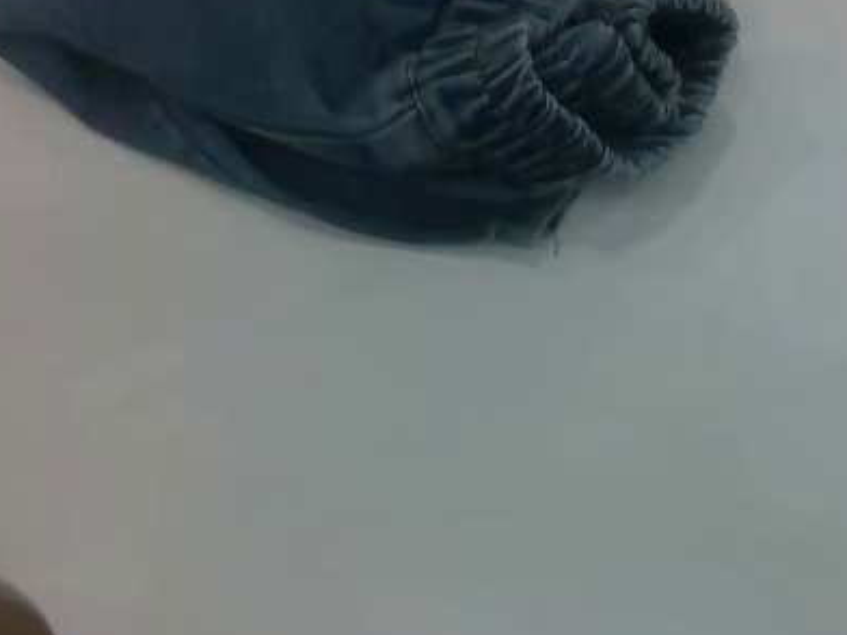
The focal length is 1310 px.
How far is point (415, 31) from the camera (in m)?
0.47
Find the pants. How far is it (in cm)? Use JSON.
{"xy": [275, 59], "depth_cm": 47.6}
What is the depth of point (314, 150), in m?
0.48
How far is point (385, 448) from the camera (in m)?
0.46
